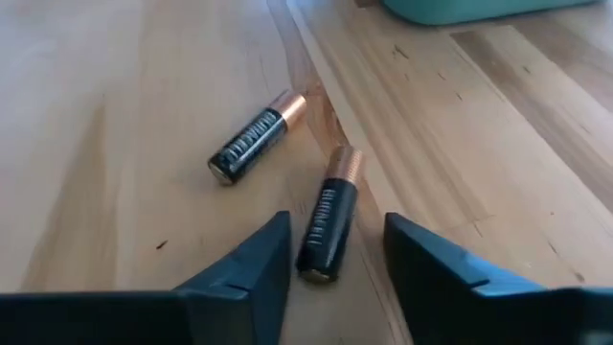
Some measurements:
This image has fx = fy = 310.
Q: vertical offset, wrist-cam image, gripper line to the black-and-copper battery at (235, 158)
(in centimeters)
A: Up: 2.2 centimetres
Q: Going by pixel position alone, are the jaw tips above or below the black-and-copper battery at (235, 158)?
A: Below
